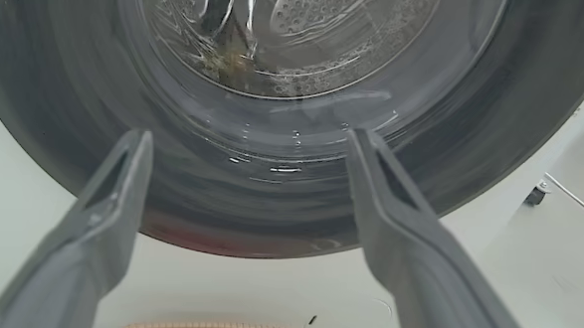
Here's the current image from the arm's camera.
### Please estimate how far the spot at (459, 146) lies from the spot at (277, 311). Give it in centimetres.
Roughly 28.2 centimeters.

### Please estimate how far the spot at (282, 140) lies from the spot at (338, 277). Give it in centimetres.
Roughly 20.4 centimeters.

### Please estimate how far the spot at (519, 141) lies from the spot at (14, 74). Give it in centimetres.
Roughly 41.7 centimeters.

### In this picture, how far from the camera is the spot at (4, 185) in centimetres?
Its depth is about 38.2 centimeters.

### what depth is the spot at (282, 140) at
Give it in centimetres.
Depth: 42.7 centimeters.

